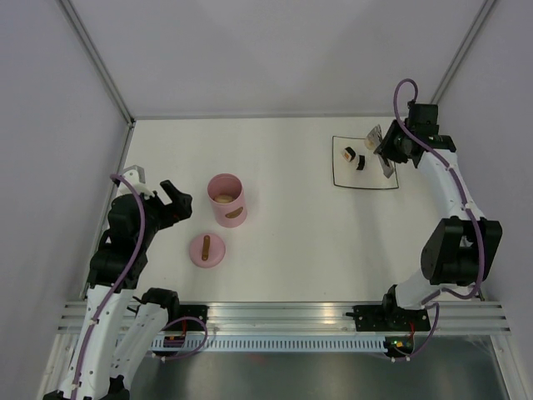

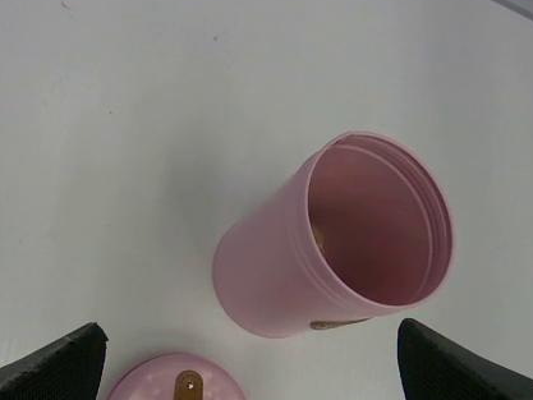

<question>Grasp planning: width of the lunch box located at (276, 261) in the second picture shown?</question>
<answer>The estimated width of the lunch box located at (276, 261) in the second picture shown is 96 mm.</answer>
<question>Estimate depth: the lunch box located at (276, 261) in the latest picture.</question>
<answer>The camera depth at the lunch box located at (276, 261) in the latest picture is 305 mm.</answer>
